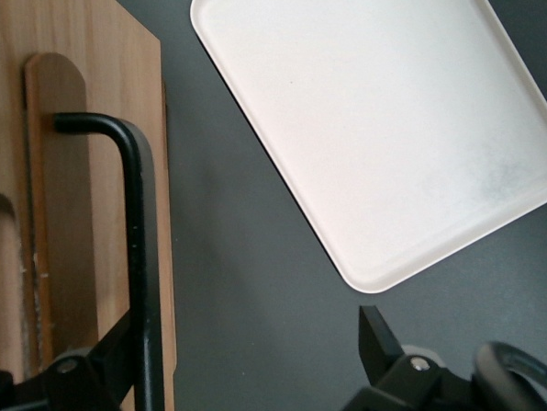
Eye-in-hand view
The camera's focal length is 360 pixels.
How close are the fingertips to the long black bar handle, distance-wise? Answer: around 5.9 cm
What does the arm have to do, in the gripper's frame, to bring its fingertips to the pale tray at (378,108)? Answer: 12.0 cm right / 11.2 cm up / 23.9 cm forward
